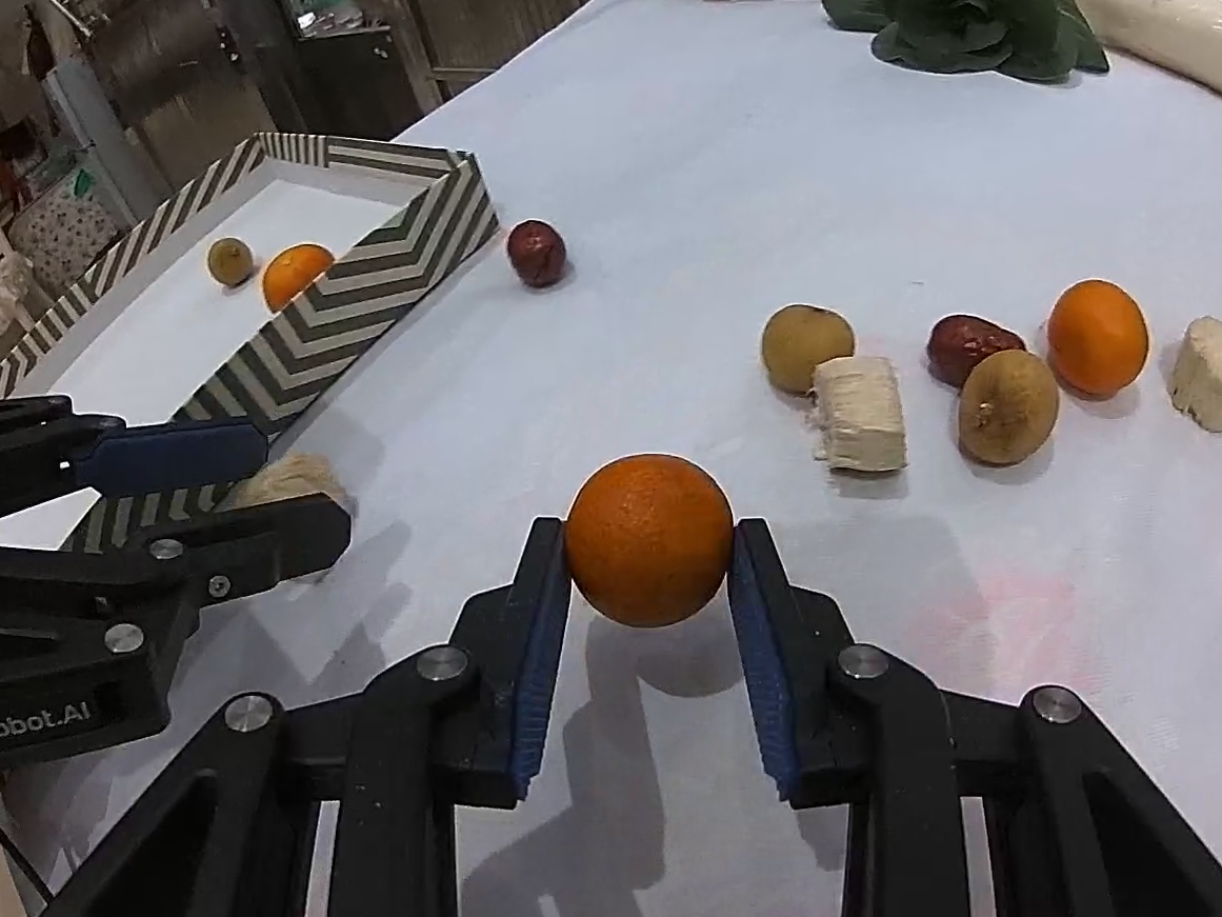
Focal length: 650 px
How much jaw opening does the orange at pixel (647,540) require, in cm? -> around 3 cm
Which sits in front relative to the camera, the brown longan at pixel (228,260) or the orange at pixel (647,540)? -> the orange
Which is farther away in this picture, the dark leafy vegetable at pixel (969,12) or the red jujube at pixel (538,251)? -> the dark leafy vegetable
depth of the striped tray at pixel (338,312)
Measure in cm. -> around 20 cm
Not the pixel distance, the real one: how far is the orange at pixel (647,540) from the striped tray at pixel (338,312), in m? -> around 0.15 m
